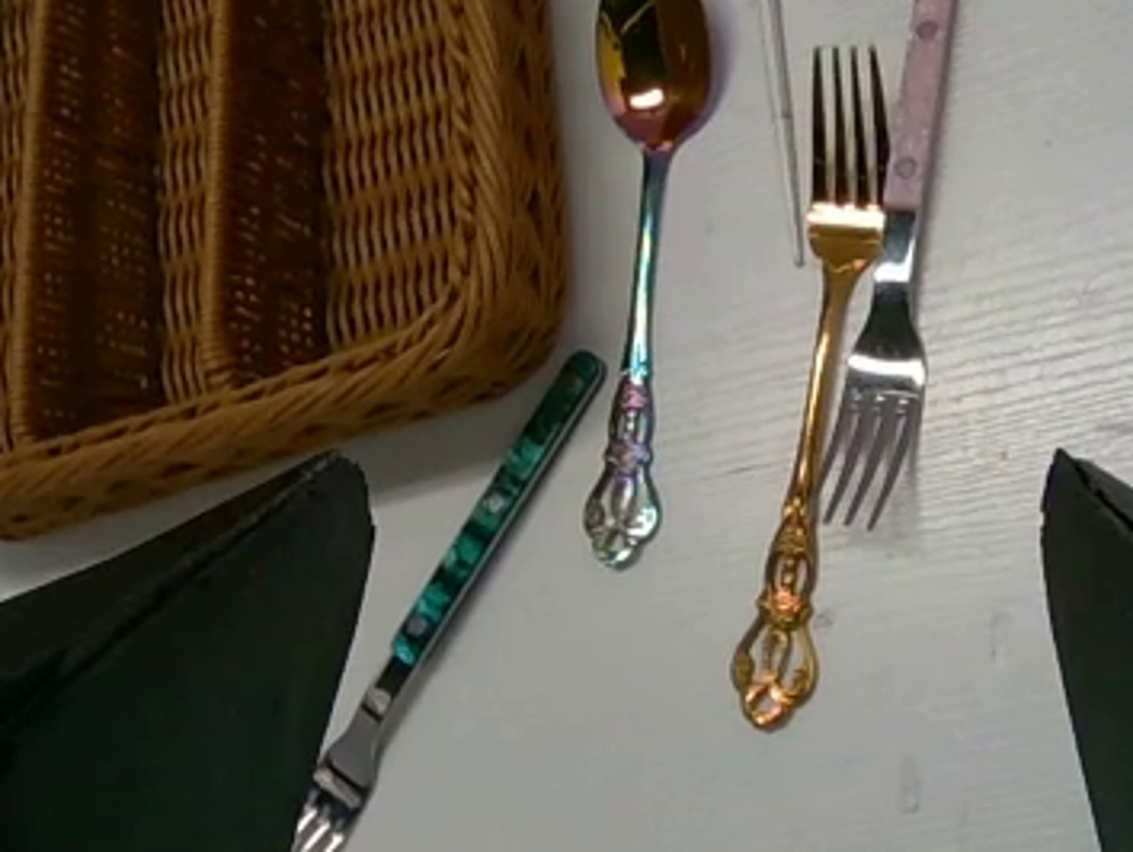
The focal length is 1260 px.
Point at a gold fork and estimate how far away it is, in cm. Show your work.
Position in the image: (843, 225)
Opposite edges: (770, 730), (860, 56)
Span in the image = √((860 − 770)² + (730 − 56)²) = 680 px
Real span ≈ 21.0 cm
Depth = focal length × real span / span in the image = 1260 × 21.0 / 680 = 38.9 cm
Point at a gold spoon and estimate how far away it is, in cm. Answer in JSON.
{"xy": [651, 43], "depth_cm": 40.0}
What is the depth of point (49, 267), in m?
0.448
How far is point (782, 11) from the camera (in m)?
0.419
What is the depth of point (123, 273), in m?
0.475
